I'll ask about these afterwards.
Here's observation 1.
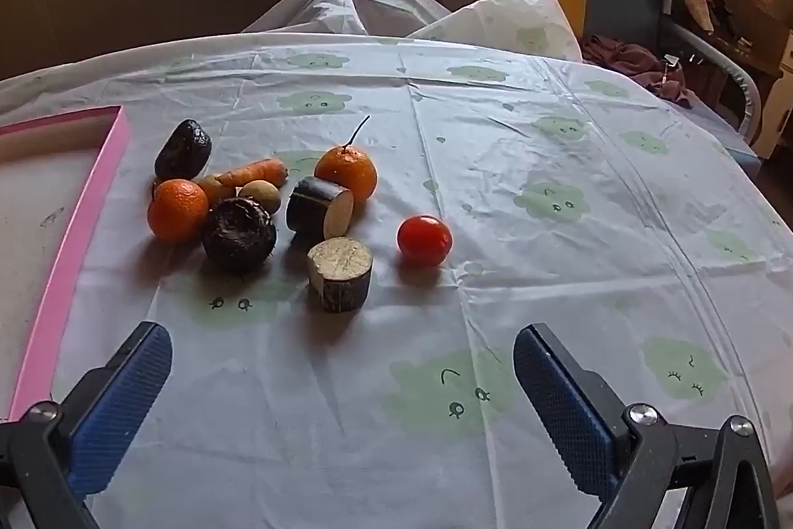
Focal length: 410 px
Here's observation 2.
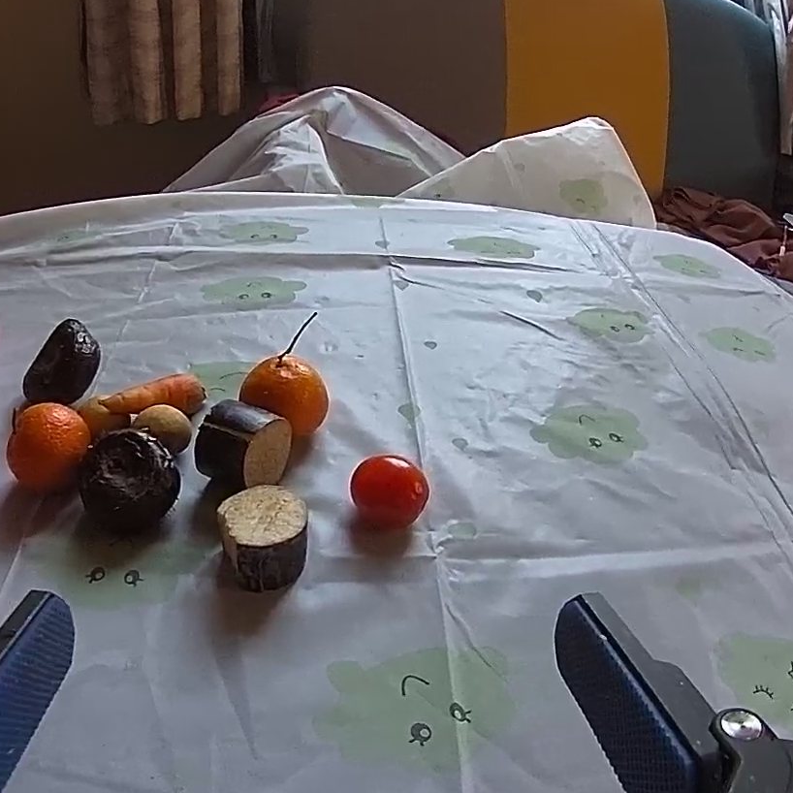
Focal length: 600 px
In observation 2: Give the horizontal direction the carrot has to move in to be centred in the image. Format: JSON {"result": "right"}
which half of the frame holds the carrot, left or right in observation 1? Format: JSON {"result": "left"}
